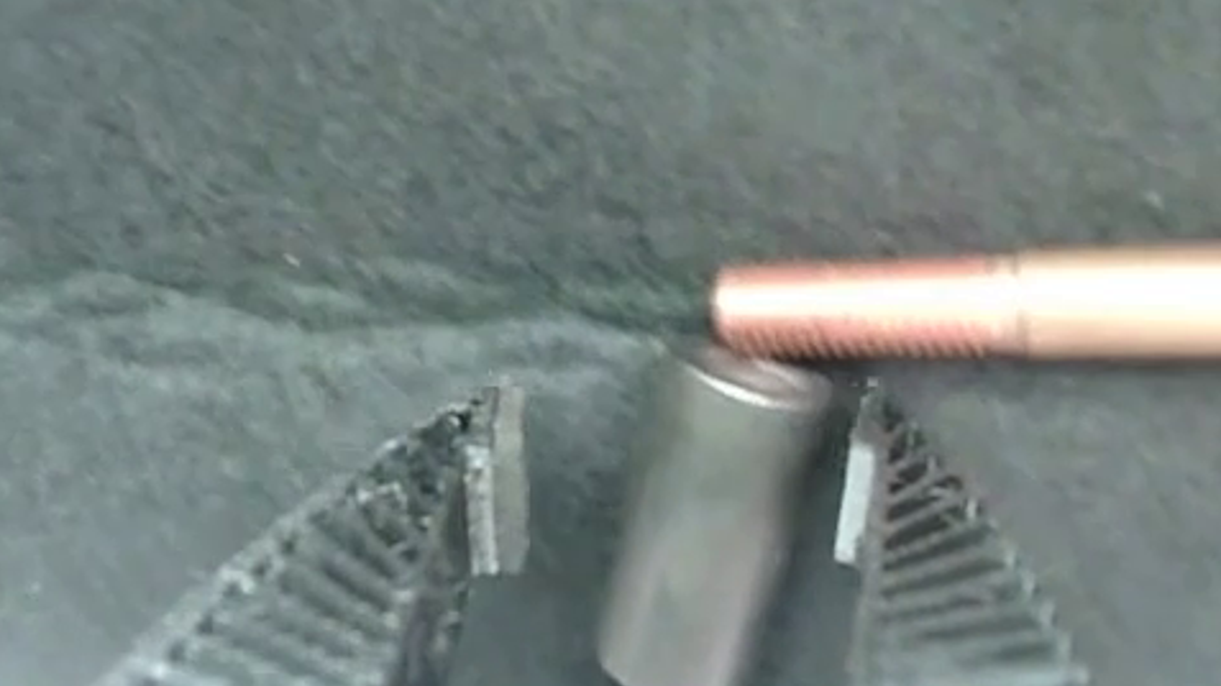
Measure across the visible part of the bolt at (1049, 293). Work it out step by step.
Physical span ≈ 1.1 cm
Endpoints: (1049, 251), (1050, 358)
Span in pixels = √((1050 − 1049)² + (358 − 251)²) = 107 px
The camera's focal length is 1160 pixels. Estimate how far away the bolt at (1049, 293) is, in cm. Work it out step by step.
Distance from the camera = focal length × physical span / span in pixels = 1160 × 1.1 / 107 = 11.9 cm
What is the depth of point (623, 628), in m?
0.139
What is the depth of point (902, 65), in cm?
12.9
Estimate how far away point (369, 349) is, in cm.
16.2
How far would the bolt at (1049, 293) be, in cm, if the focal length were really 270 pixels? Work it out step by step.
Distance from the camera = focal length × physical span / span in pixels = 270 × 1.1 / 107 = 2.8 cm
